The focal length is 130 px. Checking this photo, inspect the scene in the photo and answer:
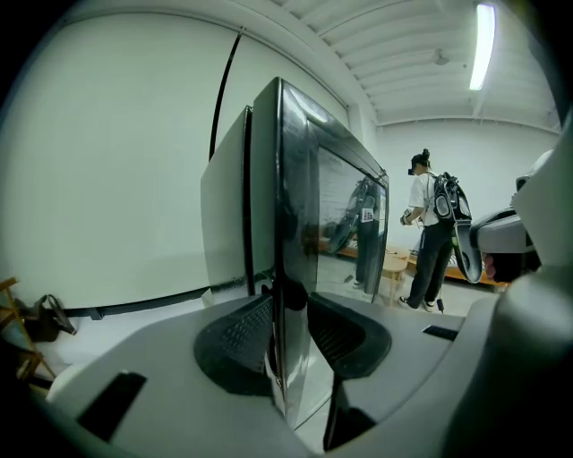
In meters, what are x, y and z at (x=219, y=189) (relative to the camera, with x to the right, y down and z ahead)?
(-0.078, -0.046, 0.145)

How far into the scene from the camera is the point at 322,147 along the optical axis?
0.359 feet

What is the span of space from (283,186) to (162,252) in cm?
76.7

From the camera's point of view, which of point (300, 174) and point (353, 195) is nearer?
point (300, 174)

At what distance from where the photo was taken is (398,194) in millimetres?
2067

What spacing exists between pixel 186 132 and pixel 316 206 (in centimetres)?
83.2

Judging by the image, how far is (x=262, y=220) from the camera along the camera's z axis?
0.10 m

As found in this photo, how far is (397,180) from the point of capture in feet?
6.68

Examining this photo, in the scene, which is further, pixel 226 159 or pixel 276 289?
pixel 226 159

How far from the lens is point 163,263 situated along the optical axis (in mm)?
529

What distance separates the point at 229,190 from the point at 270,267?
0.08 metres

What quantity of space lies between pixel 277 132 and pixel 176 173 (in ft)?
2.39

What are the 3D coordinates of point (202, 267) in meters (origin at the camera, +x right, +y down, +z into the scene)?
(-0.471, 0.214, 0.669)

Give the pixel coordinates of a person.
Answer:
[434, 241]

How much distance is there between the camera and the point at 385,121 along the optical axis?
5.994 feet

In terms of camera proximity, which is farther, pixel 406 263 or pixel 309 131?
pixel 406 263

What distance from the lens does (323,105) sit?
1.20 metres

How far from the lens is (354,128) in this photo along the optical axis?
156.0cm
